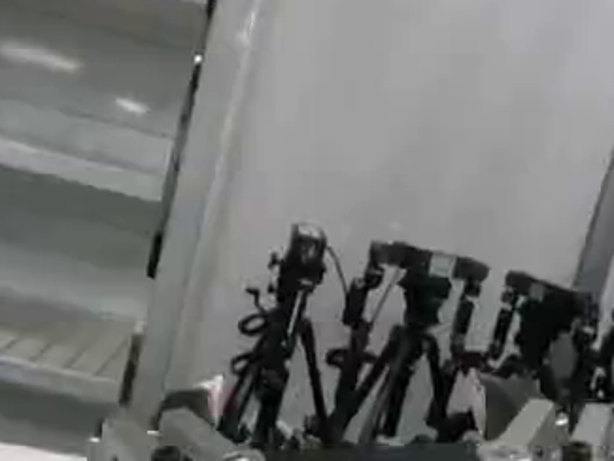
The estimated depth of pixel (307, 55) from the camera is 161.3 cm.
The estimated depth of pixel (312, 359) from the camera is 129.0 cm.
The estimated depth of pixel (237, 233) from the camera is 162.2 cm.
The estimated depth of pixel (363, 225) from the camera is 167.5 cm.
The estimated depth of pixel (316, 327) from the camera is 163.6 cm.
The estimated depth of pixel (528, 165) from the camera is 169.9 cm.
